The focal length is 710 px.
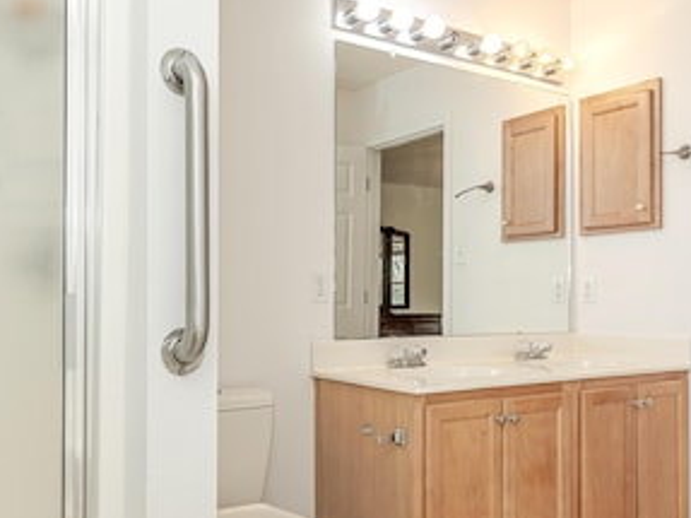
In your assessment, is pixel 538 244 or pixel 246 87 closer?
pixel 246 87

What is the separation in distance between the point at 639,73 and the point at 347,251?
1478mm

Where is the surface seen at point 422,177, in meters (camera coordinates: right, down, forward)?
(0.30, -0.31, 2.80)

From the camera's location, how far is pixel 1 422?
42.8 inches

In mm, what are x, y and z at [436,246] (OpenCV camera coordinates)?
(363, -41, 2822)

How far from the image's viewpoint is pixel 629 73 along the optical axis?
3038mm

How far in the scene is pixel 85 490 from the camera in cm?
112

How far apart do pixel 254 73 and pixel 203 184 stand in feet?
4.57

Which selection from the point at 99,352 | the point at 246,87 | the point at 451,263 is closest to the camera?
the point at 99,352

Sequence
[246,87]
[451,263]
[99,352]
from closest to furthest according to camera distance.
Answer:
[99,352] → [246,87] → [451,263]

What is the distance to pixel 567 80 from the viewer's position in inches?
128

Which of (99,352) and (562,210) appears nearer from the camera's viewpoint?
(99,352)

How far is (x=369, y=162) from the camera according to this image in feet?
8.73

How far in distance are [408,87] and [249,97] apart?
69 cm

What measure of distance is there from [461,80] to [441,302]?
35.2 inches

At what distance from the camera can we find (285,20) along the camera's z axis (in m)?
2.48

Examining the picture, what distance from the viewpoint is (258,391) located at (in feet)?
7.15

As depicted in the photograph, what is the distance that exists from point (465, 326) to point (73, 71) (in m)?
2.00

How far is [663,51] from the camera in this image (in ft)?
9.58

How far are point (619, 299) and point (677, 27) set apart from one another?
110cm

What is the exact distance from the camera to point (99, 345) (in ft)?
3.70

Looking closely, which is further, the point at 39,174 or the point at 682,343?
the point at 682,343

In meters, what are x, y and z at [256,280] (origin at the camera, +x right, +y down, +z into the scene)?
(-0.29, 0.08, 2.34)
